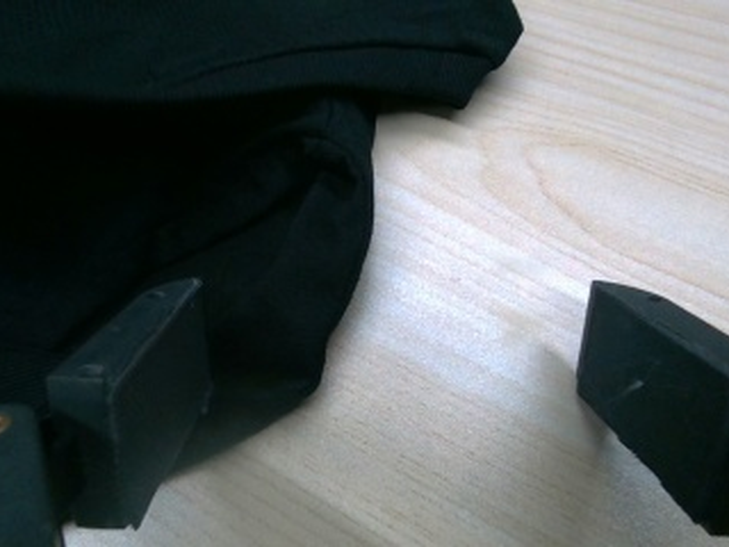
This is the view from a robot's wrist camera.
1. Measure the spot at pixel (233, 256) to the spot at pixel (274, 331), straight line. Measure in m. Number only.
0.020
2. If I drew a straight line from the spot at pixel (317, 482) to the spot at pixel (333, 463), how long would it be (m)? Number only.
0.004
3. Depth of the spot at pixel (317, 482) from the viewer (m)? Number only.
0.095
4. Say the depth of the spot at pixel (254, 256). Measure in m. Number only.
0.098
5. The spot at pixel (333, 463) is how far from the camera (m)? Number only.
0.096
